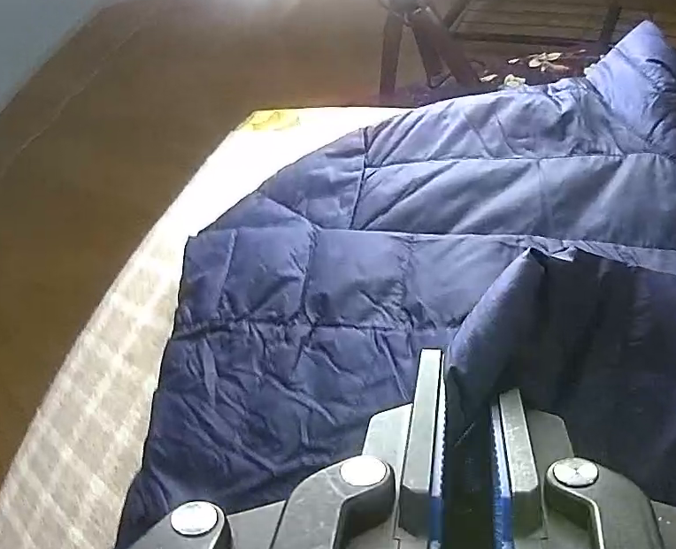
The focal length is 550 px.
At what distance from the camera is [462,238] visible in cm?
25.5

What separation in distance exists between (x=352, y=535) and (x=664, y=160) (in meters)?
0.237

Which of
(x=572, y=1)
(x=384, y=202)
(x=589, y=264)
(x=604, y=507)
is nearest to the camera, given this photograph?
(x=604, y=507)

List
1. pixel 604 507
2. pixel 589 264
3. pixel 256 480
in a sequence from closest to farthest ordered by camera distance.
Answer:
pixel 604 507, pixel 589 264, pixel 256 480

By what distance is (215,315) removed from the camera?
0.300 meters

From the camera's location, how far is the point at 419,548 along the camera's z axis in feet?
0.222

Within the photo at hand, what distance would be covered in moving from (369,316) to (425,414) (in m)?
0.160

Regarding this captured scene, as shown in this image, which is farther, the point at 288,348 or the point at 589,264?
the point at 288,348

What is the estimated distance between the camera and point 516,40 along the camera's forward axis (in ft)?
2.662

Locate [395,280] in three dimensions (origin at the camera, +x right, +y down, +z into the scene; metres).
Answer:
(0.027, 0.003, 0.258)

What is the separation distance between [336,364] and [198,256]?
0.134 m

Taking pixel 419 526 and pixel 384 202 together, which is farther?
pixel 384 202

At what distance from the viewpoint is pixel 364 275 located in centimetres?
26.8

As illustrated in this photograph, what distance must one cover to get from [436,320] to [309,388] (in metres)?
0.065

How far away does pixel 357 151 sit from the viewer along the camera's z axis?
32.5 centimetres

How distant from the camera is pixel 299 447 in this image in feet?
0.741

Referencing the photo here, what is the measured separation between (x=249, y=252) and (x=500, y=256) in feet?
0.482

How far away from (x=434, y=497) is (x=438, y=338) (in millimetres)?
159

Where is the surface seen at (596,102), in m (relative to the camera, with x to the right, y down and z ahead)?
(0.137, -0.092, 0.257)

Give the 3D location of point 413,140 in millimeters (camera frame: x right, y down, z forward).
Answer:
(43, -78, 308)

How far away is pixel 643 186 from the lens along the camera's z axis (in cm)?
22.3

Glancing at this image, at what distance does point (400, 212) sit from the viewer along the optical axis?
282mm

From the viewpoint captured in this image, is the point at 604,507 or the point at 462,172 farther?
the point at 462,172
